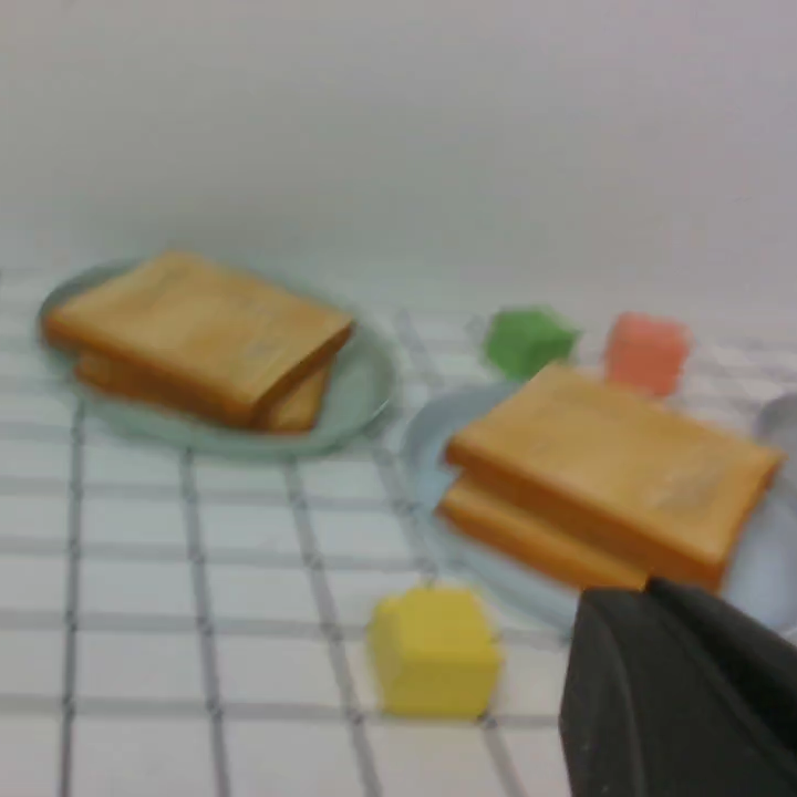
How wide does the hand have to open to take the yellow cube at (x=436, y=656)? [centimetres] approx. 4.3 centimetres
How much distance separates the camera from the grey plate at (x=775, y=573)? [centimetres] approx. 41.9 centimetres
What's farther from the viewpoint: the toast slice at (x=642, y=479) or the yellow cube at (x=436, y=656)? the toast slice
